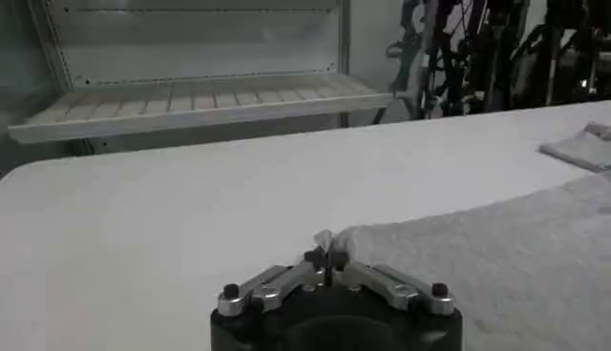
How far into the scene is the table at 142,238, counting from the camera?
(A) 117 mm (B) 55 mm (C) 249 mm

(C)

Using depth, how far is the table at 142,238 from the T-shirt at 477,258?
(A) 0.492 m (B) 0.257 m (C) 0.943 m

(B)

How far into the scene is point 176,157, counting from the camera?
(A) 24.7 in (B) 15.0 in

(B)

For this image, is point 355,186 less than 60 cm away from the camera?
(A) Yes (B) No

(A)

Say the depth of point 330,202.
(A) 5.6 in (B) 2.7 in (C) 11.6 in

(C)

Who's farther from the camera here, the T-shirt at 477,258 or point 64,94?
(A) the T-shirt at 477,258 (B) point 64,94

(B)

